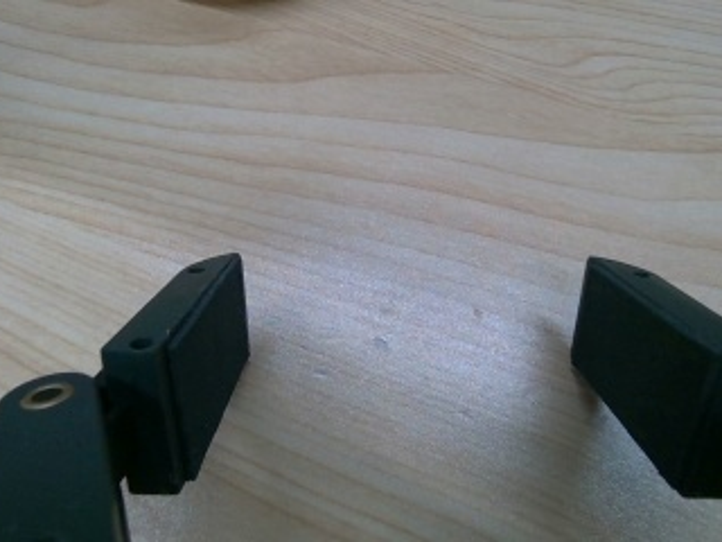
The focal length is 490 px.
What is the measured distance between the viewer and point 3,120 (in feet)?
0.45

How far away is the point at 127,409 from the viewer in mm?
63

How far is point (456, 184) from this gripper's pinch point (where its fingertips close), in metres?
0.03

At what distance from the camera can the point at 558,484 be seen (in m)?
0.09

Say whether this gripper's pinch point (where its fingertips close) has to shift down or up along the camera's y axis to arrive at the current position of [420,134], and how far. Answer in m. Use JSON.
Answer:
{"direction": "up", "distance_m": 0.043}

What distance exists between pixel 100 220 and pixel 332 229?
57 mm

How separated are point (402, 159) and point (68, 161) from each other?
0.288 ft

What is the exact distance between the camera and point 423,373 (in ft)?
0.33

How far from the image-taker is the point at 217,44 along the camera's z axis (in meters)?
0.15

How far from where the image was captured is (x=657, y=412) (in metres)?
0.07

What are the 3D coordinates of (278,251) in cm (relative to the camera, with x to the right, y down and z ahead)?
(-1.9, -0.5, 11.6)

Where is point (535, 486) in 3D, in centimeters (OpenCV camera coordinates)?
(3.3, 4.0, 9.0)

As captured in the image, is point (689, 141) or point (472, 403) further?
point (689, 141)

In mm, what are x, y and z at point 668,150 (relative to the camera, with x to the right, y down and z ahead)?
(83, -33, 129)

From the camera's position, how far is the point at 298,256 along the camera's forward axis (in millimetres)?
115

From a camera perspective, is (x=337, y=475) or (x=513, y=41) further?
(x=513, y=41)

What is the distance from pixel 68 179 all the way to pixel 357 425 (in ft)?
0.32

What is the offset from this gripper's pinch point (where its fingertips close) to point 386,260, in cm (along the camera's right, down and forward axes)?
(-0.5, -0.9, 0.2)

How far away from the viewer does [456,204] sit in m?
0.12

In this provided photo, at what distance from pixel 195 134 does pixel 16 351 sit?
6.7cm

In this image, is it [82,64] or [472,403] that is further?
[82,64]

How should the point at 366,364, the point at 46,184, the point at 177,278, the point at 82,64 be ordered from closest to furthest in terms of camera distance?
the point at 177,278 < the point at 366,364 < the point at 46,184 < the point at 82,64

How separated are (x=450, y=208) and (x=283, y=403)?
60mm

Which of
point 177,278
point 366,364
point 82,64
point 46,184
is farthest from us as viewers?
point 82,64

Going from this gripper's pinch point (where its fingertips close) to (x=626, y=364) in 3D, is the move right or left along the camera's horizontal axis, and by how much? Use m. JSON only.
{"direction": "right", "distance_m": 0.030}

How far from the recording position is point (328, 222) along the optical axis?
0.12 m
